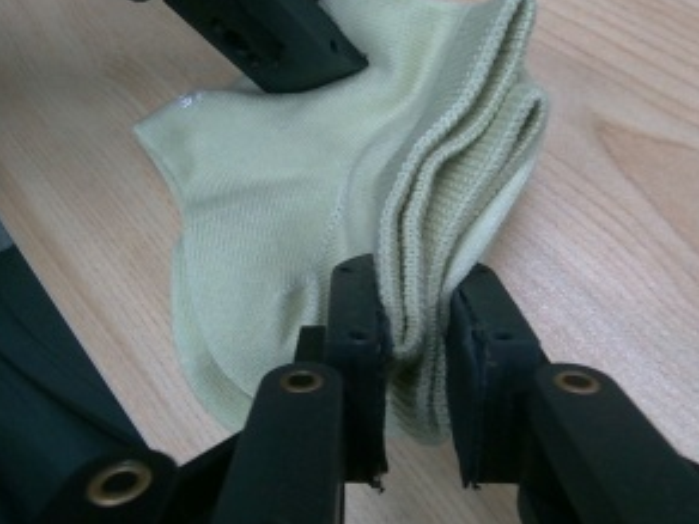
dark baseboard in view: no
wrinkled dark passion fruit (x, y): not in this picture
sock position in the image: (278, 183)
